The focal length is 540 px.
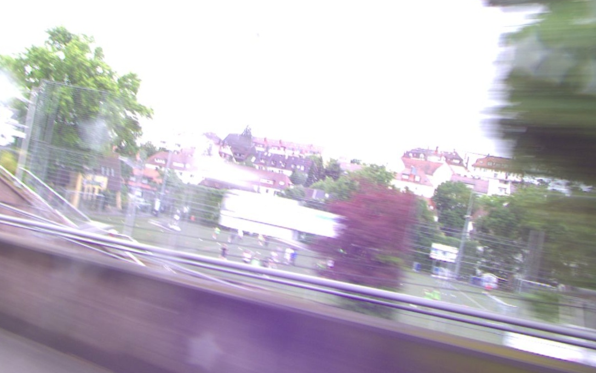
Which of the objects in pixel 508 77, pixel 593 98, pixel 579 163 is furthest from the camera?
pixel 579 163

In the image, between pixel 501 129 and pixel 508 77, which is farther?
pixel 501 129

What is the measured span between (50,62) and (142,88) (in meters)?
12.8

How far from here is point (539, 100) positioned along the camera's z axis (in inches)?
115

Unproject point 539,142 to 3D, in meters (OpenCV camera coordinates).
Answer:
(1.41, -0.24, 3.21)

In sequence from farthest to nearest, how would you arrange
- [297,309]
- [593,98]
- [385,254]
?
1. [297,309]
2. [385,254]
3. [593,98]

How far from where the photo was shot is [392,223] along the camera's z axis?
871 inches

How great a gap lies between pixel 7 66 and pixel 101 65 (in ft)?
35.8

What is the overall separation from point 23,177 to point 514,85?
2815cm

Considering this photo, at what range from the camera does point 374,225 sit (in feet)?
67.0

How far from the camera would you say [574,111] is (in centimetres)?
267

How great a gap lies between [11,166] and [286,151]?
13703 millimetres

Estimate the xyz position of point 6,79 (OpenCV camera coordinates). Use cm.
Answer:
(-3050, -1066, 5613)

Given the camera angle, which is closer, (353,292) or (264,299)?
(353,292)

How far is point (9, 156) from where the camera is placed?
26.3 m

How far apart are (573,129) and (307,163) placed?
69.9ft

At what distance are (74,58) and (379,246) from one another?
1719 inches

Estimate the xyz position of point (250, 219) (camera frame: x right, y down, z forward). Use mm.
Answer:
(-2155, 1463, 24462)

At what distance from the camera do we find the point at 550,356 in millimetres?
17370

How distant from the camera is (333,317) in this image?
73.8ft

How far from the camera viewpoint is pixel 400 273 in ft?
76.6

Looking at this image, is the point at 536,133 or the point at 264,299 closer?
the point at 536,133

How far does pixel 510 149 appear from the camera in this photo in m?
3.22
